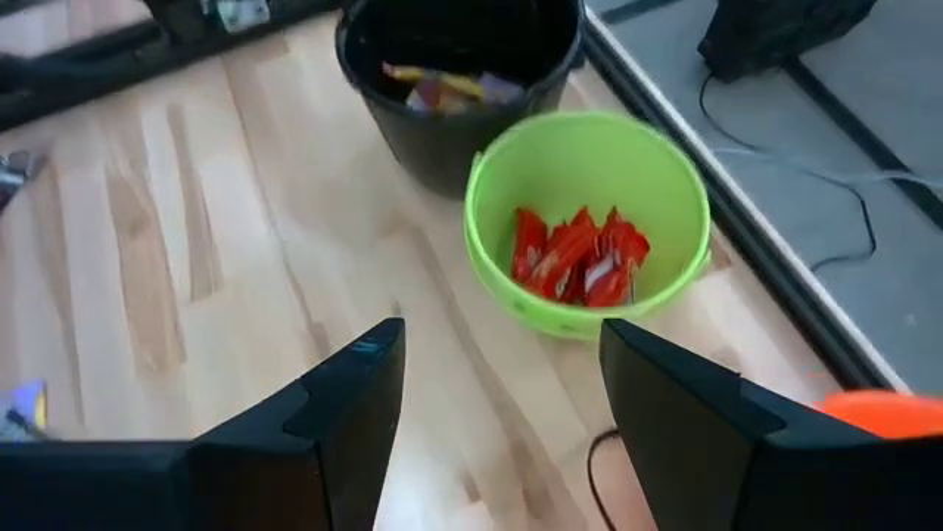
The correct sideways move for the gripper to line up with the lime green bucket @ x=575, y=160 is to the right.
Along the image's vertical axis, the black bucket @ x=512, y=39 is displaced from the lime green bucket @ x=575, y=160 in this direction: up.
